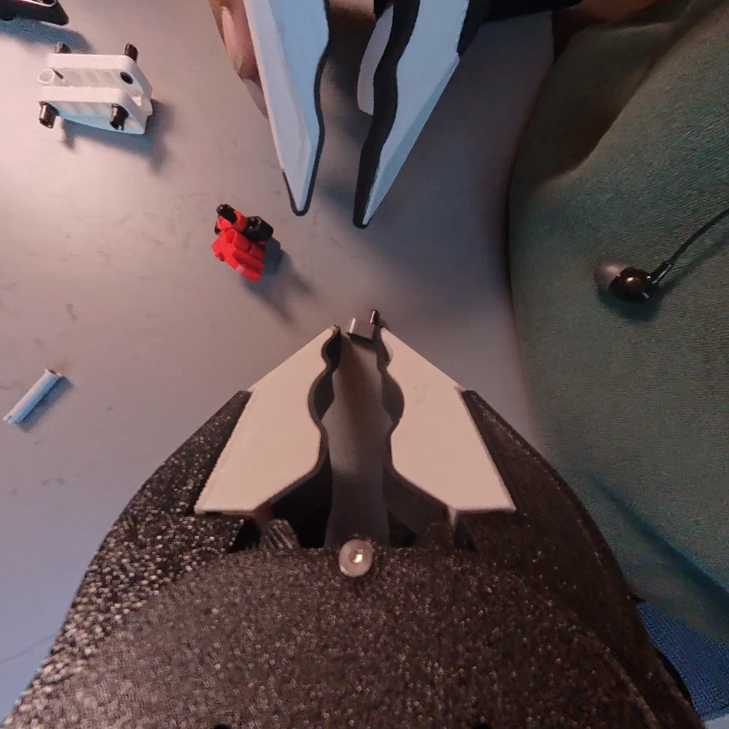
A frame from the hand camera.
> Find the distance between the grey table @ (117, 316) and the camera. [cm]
13.7 cm
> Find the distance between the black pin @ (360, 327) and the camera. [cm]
15.4 cm
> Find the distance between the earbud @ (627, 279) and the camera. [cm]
12.4 cm
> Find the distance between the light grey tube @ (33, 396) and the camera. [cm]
12.3 cm
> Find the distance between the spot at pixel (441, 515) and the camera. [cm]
6.5 cm
